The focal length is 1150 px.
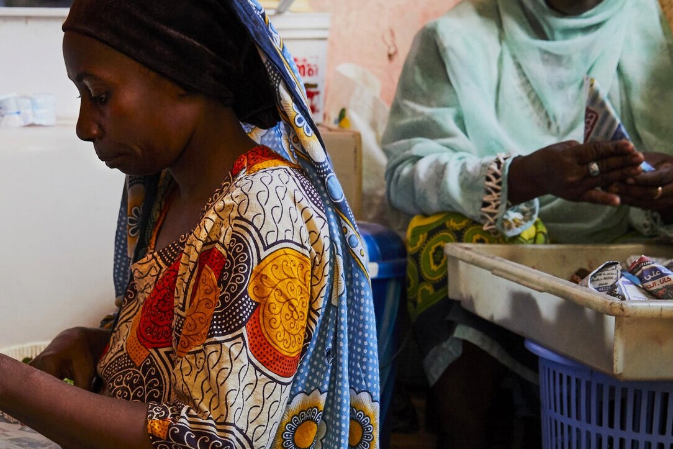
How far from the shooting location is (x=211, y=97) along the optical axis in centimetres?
179

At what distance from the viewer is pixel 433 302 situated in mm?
2856

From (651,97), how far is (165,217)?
64.4 inches

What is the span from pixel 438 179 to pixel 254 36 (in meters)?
1.23

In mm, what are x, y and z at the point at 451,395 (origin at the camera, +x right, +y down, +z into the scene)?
(279, 421, 2889)

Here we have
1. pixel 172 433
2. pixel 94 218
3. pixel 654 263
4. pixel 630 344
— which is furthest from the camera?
pixel 94 218

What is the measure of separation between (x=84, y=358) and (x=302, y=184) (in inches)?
23.1

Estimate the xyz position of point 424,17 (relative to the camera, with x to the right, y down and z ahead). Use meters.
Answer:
(0.29, -0.69, 3.92)

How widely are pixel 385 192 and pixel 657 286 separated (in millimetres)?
1176

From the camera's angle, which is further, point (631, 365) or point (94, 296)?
point (94, 296)

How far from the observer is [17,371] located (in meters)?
1.62

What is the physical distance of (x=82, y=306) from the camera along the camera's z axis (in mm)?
3048

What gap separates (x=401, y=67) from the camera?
3826 mm

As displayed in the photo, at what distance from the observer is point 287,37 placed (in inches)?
132

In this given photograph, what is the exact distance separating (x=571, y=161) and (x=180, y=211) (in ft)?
3.51

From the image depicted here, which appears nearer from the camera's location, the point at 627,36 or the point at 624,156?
the point at 624,156

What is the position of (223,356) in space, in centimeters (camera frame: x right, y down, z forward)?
(-16, 18, 160)

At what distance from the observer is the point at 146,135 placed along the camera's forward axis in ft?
5.69

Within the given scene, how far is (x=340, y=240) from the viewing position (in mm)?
1796

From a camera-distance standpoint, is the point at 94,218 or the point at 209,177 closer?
the point at 209,177

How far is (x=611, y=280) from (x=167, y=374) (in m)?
1.01

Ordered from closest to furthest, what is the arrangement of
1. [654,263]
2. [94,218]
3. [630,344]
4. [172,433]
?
[172,433]
[630,344]
[654,263]
[94,218]

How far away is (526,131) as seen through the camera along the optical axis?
3.10 m
